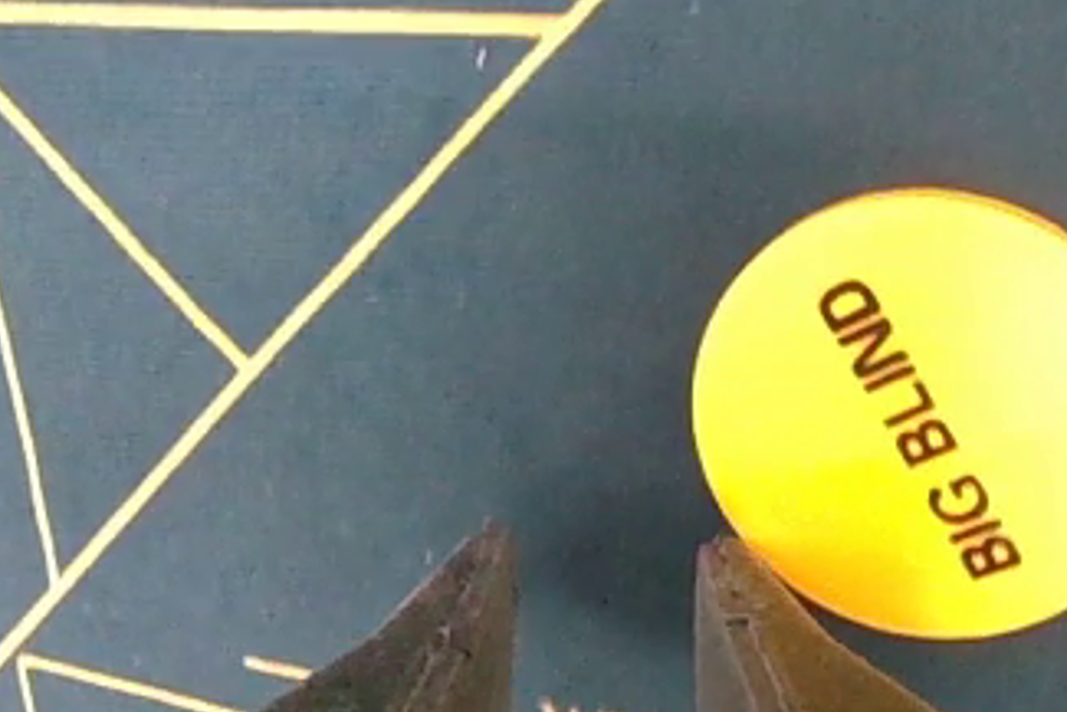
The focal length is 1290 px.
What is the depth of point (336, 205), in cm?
15.0
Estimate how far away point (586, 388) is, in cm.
14.7
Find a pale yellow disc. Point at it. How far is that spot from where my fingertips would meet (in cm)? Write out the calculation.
Where the fingertips would meet: pixel (602, 565), depth ≈ 14.9 cm
Pale yellow disc: pixel (930, 382), depth ≈ 12.4 cm
Forward = object depth − fingertip depth = 12.4 − 14.9 = -2.5 cm
Right of the fingertips ≈ 3.2 cm
Down from the fingertips ≈ -2.1 cm
Total distance = √(forward² + right² + down²) = √((-2.5)² + 3.2² + (-2.1)²) = 4.6 cm
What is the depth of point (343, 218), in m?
0.15
